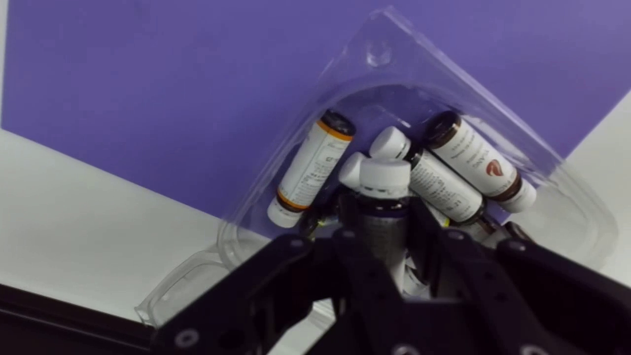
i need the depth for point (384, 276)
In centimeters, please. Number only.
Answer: 9.6
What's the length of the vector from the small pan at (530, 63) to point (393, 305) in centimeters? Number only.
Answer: Can't see any small pan
